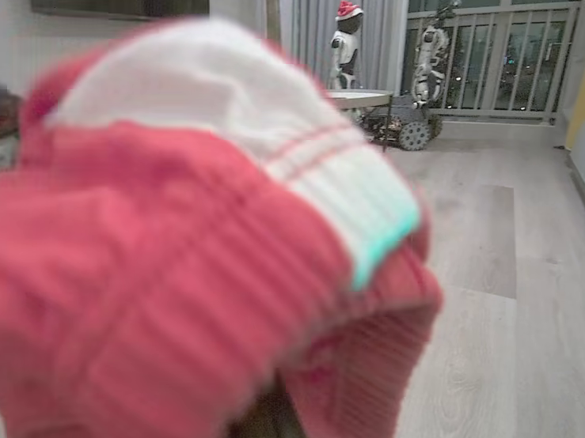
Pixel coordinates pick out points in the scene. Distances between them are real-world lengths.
From the point at 314,2 to the point at 468,4 it is 1.22 m.
Seen from the camera, of the point at 314,2 and the point at 63,34 the further one is the point at 314,2.
The camera is separated from the point at 552,90 by 3.45 m.
Of the two, the point at 453,266 and the point at 545,47, the one nearest the camera is the point at 453,266.
The point at 453,266 and the point at 63,34 are 1.85 m apart.
The 3D distance between the point at 552,90 and the point at 545,47 comes to 0.33 m.
The point at 409,92 has a depth from the camera of 3.51 m.
